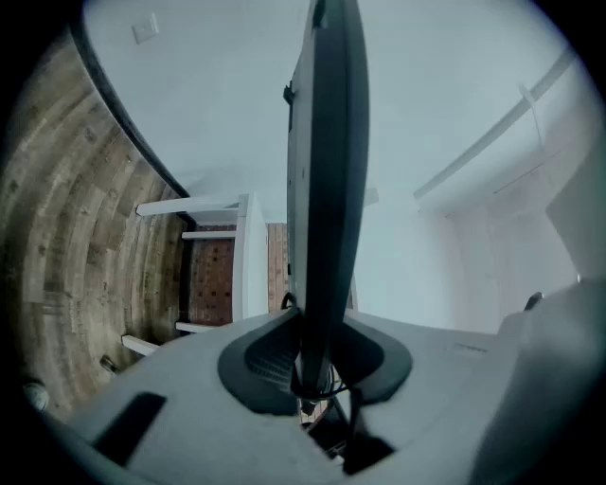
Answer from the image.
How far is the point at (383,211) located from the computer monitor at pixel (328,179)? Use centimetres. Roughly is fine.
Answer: 158 cm
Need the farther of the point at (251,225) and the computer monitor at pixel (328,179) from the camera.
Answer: The point at (251,225)
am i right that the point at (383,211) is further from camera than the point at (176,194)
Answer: Yes
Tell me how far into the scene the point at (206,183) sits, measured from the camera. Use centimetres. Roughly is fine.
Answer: 91 cm
